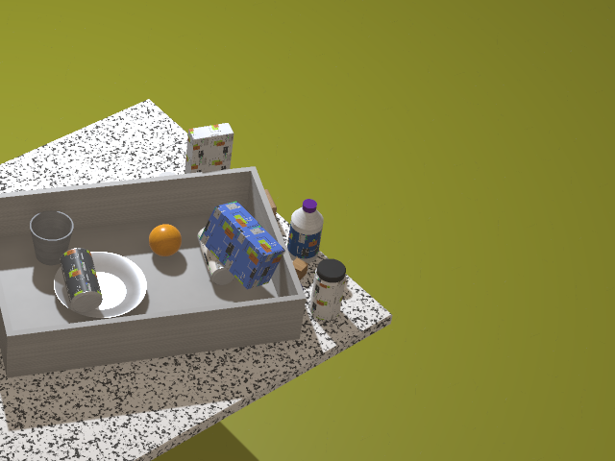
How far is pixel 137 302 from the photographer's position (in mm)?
3834

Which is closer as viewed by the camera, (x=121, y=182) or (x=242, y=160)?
(x=121, y=182)

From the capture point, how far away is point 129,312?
384.0cm

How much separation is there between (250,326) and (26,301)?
18.29 inches

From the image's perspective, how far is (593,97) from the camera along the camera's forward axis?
5.79 m

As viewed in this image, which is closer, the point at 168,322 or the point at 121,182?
the point at 168,322

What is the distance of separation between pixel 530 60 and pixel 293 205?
1060 mm

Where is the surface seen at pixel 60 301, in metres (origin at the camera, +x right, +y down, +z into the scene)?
(-0.506, 0.144, 3.841)

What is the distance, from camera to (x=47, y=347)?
3650mm

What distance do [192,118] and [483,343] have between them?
1147 mm

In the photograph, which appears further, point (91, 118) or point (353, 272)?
point (91, 118)

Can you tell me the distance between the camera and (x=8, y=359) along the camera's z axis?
3644 millimetres

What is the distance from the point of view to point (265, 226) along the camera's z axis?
3953 millimetres

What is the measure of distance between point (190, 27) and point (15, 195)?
2.02 meters

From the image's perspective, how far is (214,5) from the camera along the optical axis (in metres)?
5.91

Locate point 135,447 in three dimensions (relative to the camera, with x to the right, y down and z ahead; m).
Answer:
(-0.328, 0.414, 3.591)

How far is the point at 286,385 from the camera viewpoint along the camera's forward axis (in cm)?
478.5

